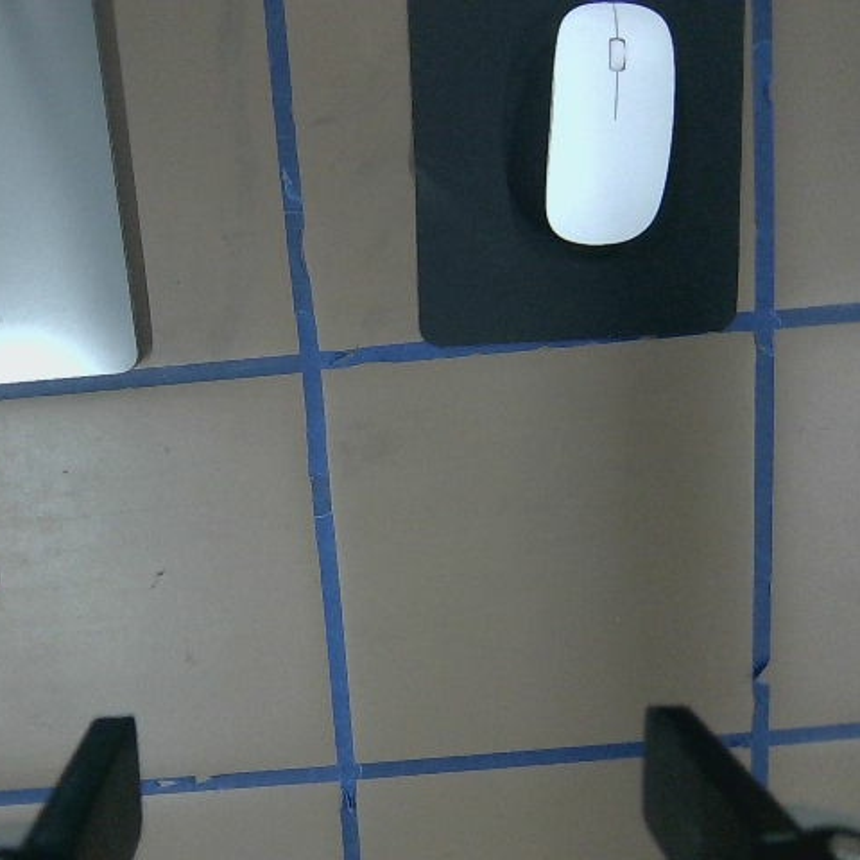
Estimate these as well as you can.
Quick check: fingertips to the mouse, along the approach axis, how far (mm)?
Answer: 255 mm.
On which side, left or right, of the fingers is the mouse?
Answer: Right.
